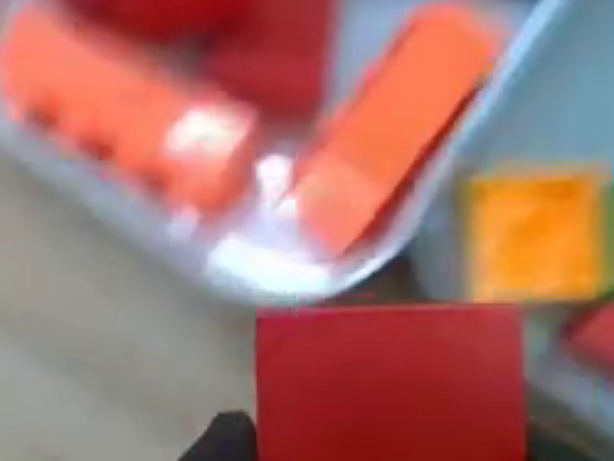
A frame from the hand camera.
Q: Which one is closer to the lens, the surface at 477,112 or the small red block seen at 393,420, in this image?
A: the small red block seen at 393,420
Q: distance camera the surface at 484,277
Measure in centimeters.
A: about 20.3 centimeters
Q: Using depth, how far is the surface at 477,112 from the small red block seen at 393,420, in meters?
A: about 0.097 meters
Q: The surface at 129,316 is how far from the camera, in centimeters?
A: about 22.2 centimeters
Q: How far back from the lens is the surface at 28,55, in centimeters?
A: about 19.7 centimeters
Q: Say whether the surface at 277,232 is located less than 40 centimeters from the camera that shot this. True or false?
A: true
